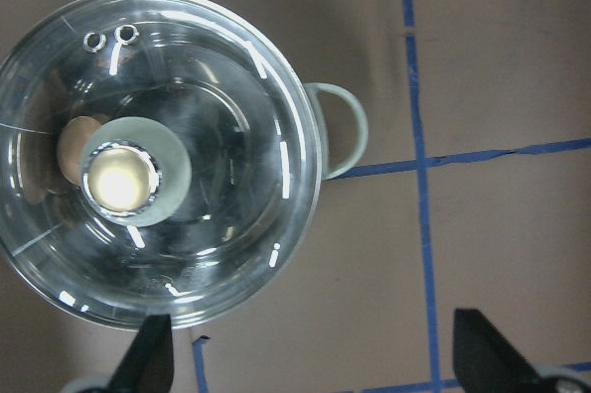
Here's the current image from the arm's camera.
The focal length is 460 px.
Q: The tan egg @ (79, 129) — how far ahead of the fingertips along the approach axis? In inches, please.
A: approx. 8.9 inches
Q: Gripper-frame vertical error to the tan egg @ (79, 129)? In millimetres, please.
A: up by 54 millimetres
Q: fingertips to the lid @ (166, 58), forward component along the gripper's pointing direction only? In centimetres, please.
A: approx. 24.3 centimetres
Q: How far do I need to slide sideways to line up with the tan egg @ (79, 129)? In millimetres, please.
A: left by 173 millimetres
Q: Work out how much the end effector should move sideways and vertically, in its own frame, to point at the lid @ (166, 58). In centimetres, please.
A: left by 10.5 centimetres and up by 11.3 centimetres
